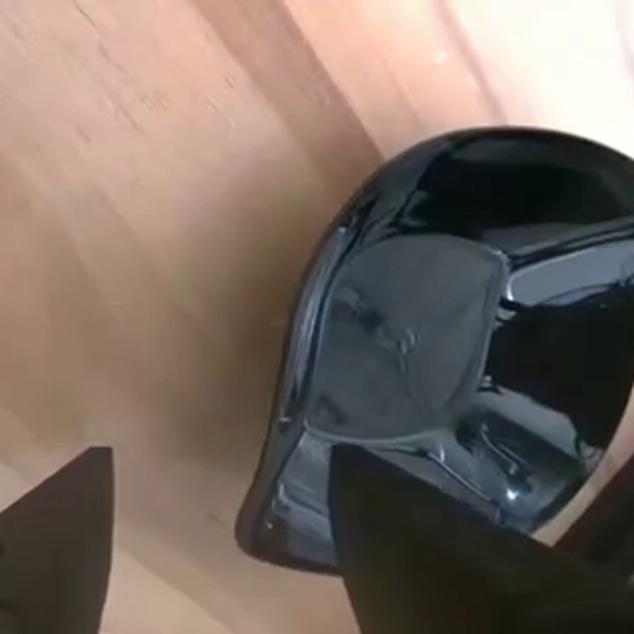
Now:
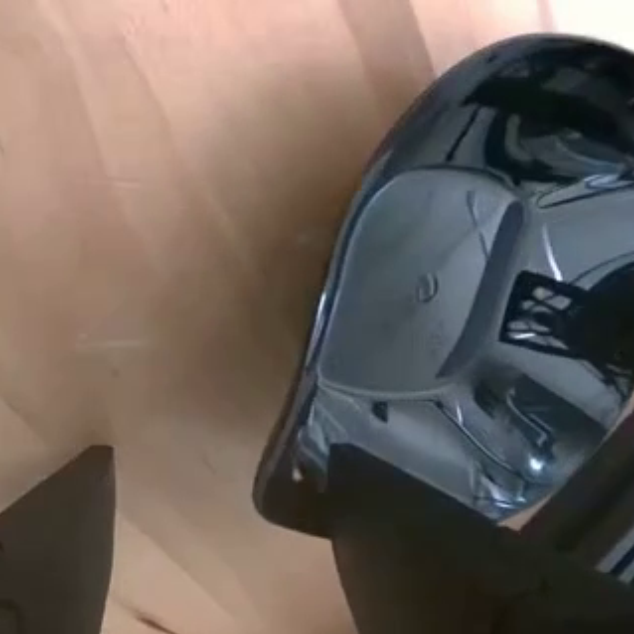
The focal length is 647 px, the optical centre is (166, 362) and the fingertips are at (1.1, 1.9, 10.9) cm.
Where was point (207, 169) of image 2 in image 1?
[182, 276]
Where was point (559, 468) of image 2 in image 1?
[536, 497]
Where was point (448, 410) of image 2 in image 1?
[430, 452]
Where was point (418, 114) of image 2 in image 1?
[366, 195]
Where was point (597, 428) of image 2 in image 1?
[568, 458]
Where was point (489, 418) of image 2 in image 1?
[468, 453]
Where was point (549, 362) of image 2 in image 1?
[522, 402]
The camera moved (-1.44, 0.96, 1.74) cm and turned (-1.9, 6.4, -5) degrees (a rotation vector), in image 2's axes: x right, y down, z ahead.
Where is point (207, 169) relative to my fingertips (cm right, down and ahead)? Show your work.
Same point in image 1: (182, 276)
Lens distortion: small
Corrected for the turn = (182, 276) rotated by (1.9, -6.4, 5) degrees = (118, 252)
Shift in x = 118 − 207 = -89 px
Pixels from centre = 118 − 166 = -48 px
Depth = (focal length × move right − pixels from centre × move ahead) / shift = (647 × (-1.44) − (-48) × 1.74) / (-89) = (-931.68 − (-83.52)) / (-89) = -848.16 / (-89) = 9.5 cm
Right of the camera = (x − centre x) × depth / focal length = (207 − 166) × 9.5 / 647 = 0.6 cm
Down from the camera = (y − centre y) × depth / focal length = (169 − 362) × 9.5 / 647 = -2.8 cm
From the fingertips = (right, down, depth) − fingertips = (0.6, -2.8, 9.5) − (1.1, 1.9, 10.9) = (-0.5, -4.7, -1.4) cm
Would the fingertips close on that exact spot? no
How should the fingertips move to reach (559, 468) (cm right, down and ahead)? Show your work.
Same point in image 1: (536, 497)
Lens distortion: small
Corrected for the turn = (536, 497) rotated by (1.9, -6.4, 5) degrees = (432, 495)
Shift in x = 432 − 559 = -127 px
Pixels from centre = 432 − 166 = 266 px
Depth = (focal length × move right − pixels from centre × move ahead) / shift = (647 × (-1.44) − 266 × 1.74) / (-127) = (-931.68 − 462.84) / (-127) = -1394.52 / (-127) = 11.0 cm
Right of the camera = (x − centre x) × depth / focal length = (559 − 166) × 11.0 / 647 = 6.7 cm
Down from the camera = (y − centre y) × depth / focal length = (468 − 362) × 11.0 / 647 = 1.8 cm
From the fingertips = (right, down, depth) − fingertips = (6.7, 1.8, 11.0) − (1.1, 1.9, 10.9) = (5.6, -0.1, 0.1) cm
Would the fingertips close on that exact spot? no
